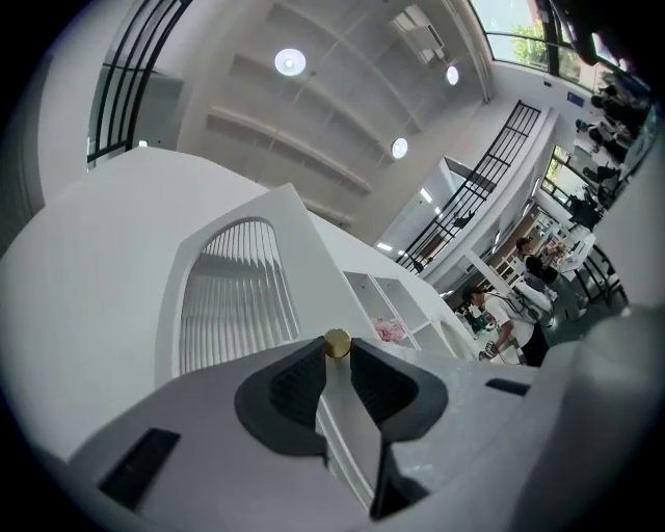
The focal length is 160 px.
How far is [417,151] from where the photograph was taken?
4553 millimetres

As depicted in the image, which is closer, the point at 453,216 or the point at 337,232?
the point at 337,232

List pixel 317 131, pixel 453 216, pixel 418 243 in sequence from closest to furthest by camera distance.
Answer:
pixel 317 131 < pixel 453 216 < pixel 418 243

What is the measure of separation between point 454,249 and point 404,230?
2549mm

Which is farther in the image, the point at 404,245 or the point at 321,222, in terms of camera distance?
the point at 404,245

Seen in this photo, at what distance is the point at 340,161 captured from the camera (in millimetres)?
4450

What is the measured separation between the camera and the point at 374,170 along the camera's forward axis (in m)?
5.097

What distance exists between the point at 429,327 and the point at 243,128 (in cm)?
482.6

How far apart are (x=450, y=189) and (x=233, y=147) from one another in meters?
7.440

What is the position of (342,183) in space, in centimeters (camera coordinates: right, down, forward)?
(25.0, -279.1, 509.2)

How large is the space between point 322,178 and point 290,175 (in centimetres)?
106.5

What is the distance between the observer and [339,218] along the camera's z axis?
20.184 ft

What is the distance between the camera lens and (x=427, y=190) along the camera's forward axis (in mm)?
5010

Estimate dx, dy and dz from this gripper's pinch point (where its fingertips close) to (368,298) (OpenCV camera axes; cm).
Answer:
(14.0, 10.4, 56.8)

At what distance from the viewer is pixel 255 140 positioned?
118.87 inches

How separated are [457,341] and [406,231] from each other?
5233mm

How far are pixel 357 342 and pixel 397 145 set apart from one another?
473.0 centimetres

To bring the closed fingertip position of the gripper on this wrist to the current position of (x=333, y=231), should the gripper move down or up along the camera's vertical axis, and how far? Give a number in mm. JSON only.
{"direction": "up", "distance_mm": 404}

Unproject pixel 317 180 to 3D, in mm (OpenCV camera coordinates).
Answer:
(-571, -2685, 4676)

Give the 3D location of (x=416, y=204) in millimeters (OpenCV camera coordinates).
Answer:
(3096, -2272, 5393)

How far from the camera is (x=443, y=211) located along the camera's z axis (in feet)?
13.767

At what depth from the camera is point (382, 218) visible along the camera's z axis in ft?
18.536

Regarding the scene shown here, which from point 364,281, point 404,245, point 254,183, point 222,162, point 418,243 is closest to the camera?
point 364,281

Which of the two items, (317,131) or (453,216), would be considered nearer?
(317,131)

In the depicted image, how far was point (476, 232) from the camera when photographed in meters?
3.171

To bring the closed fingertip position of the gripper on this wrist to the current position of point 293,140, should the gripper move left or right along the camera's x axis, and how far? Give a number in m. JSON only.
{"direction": "left", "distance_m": 1.100}

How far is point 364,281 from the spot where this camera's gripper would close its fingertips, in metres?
0.611
